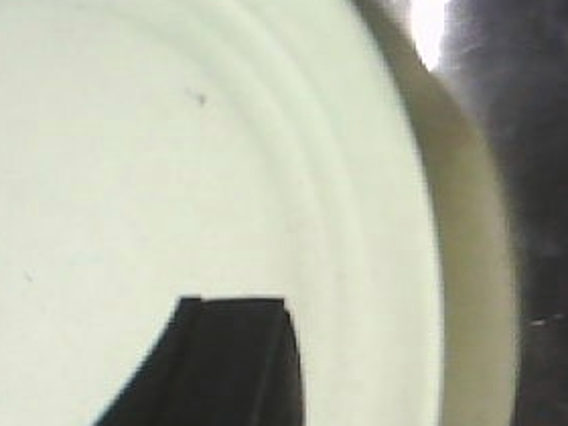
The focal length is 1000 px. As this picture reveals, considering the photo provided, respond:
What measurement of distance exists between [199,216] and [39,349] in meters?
0.047

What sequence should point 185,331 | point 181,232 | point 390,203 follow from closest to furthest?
point 185,331 → point 390,203 → point 181,232

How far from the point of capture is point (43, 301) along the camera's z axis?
9.03 inches

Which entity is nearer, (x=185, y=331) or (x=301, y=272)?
(x=185, y=331)

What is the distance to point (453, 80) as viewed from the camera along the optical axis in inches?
8.14

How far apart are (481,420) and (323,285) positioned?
0.133ft

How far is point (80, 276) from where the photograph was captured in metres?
0.225

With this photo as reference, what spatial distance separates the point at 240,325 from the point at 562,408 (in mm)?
110

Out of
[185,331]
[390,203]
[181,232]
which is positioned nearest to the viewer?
[185,331]

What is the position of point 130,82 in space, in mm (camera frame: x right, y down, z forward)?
(-32, -28, 219)

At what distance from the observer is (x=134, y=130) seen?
0.719 feet

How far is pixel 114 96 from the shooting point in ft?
0.724

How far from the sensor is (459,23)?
8.11 inches

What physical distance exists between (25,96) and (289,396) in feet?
0.466

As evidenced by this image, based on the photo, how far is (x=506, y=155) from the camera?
0.659 feet

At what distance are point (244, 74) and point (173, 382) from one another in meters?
0.115

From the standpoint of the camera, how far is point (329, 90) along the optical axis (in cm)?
19.1

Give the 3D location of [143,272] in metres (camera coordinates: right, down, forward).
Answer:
(-0.029, 0.012, 0.219)

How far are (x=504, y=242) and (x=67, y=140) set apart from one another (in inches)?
3.77

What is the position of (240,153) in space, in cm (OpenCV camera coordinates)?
(-0.9, -1.2, 20.8)

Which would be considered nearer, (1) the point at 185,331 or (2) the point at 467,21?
(1) the point at 185,331

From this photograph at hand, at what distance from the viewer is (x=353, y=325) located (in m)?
0.192
